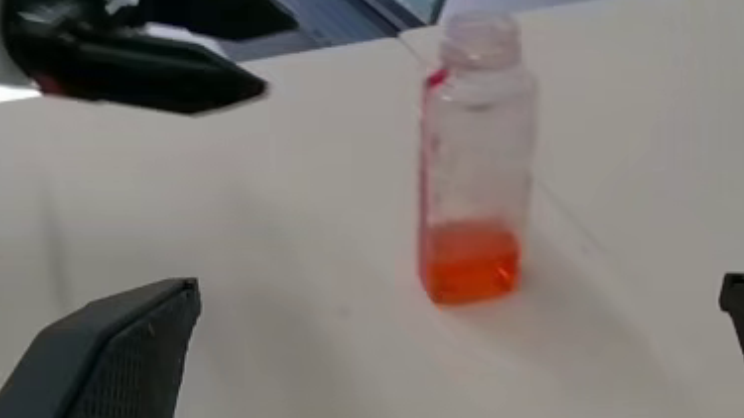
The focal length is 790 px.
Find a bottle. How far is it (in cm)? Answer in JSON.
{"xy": [481, 90], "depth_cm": 36.6}
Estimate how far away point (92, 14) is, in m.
0.330
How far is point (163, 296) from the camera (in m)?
0.092
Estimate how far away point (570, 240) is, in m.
0.492
